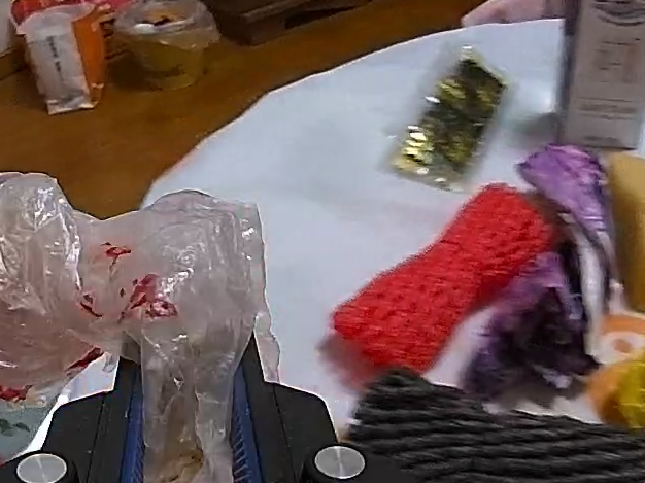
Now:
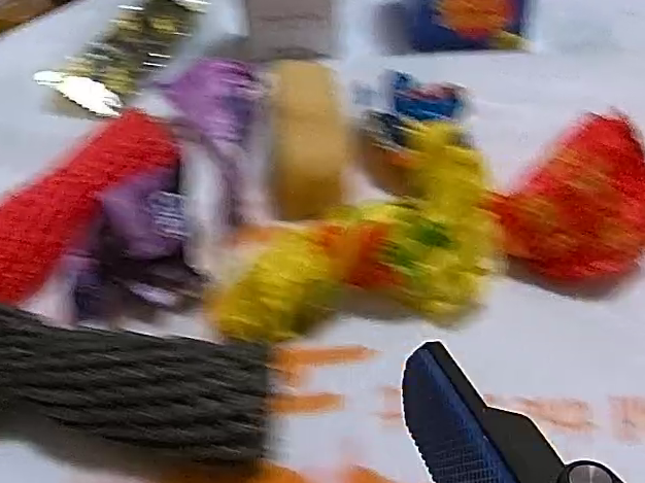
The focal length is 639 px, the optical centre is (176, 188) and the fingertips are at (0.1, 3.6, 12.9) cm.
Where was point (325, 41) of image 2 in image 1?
[632, 134]
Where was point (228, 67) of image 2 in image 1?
[584, 156]
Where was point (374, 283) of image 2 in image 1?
out of view
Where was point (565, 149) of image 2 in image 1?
out of view
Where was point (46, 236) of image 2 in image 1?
[444, 311]
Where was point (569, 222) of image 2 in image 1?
out of view
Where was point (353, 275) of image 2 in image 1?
out of view
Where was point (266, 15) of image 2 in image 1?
[588, 102]
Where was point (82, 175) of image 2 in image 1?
[476, 253]
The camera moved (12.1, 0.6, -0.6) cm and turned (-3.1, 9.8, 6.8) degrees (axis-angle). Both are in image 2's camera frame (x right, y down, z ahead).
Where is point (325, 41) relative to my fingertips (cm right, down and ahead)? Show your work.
Match in image 1: (632, 134)
Lens distortion: too large to triangulate
Depth ~ 34.7 cm
Right of the camera ~ 8.4 cm
Down from the camera ~ -8.3 cm
From the fingertips = (right, down, depth) - fingertips = (8.4, -8.3, 34.7) - (0.1, 3.6, 12.9) = (8.3, -11.9, 21.8) cm
Would the fingertips close on that exact spot? no
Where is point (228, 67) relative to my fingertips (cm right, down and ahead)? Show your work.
Match in image 1: (584, 156)
Lens distortion: too large to triangulate
Depth ~ 29.6 cm
Right of the camera = (x - centre x) * depth / focal length = (228 - 176) * 29.6 / 639 = 2.4 cm
Down from the camera = (y - centre y) * depth / focal length = (67 - 188) * 29.6 / 639 = -5.6 cm
From the fingertips = (right, down, depth) - fingertips = (2.4, -5.6, 29.6) - (0.1, 3.6, 12.9) = (2.3, -9.2, 16.7) cm
Would the fingertips close on that exact spot? no
